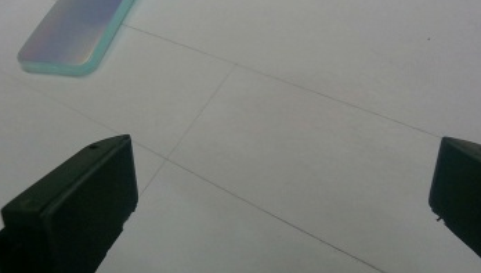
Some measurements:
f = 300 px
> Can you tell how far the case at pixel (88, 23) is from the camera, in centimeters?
27.7 cm.
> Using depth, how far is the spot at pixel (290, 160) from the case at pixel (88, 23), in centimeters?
22.5 cm.
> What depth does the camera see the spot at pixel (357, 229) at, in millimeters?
168 mm.
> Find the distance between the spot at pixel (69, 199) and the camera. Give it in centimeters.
6.4 cm.
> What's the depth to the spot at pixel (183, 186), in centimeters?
19.7 cm.
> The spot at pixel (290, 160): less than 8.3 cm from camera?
No.
